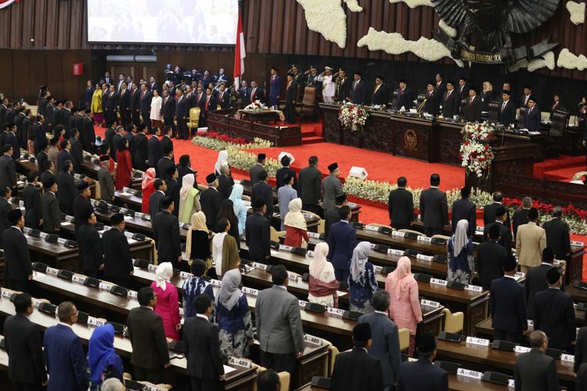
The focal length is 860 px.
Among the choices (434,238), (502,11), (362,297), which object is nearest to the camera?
(362,297)

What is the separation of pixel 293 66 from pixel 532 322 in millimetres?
15728

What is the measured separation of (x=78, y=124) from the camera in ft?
58.5

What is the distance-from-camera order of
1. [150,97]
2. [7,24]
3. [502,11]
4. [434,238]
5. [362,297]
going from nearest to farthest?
[362,297]
[434,238]
[502,11]
[150,97]
[7,24]

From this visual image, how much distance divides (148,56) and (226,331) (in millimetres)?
21508

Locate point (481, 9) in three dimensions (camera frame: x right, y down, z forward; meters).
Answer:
(3.76, -3.71, 17.11)

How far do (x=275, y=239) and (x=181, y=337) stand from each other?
11.5 feet

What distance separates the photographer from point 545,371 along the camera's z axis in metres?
5.74

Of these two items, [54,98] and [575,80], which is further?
[54,98]

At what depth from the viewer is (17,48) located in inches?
1068

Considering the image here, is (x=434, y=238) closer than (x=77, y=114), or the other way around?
(x=434, y=238)

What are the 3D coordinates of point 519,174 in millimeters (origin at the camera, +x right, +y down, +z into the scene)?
(3688, -339, 13984)

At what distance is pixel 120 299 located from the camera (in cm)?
827

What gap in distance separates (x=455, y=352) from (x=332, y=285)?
148 centimetres

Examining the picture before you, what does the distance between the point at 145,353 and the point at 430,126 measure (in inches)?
430

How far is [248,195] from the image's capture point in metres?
13.5

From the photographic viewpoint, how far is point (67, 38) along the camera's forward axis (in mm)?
26250

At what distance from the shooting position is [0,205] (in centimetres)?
1059

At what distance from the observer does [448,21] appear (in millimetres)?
17984

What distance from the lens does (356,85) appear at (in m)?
19.0

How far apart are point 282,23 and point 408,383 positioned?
17.4 meters

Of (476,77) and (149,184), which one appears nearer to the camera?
(149,184)

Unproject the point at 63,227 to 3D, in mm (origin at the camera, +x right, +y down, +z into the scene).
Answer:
(-3039, 418, 11289)
